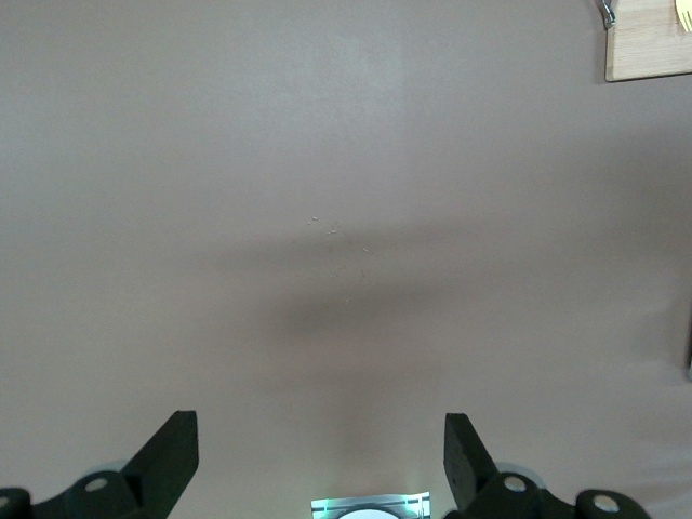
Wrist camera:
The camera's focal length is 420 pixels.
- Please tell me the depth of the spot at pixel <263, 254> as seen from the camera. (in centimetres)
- About 57.0cm.
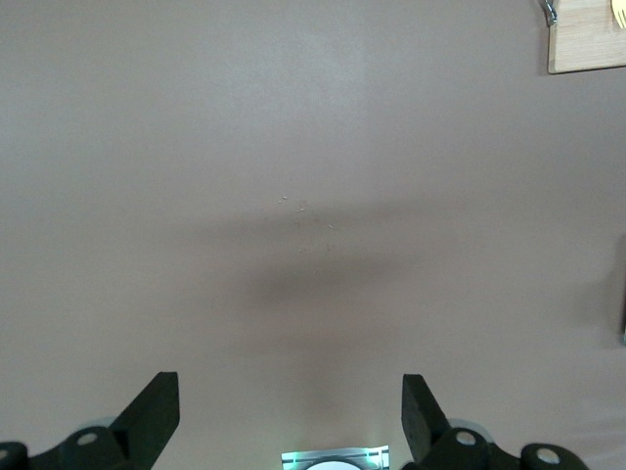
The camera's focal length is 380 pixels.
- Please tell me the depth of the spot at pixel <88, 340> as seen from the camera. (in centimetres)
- About 61.9cm.
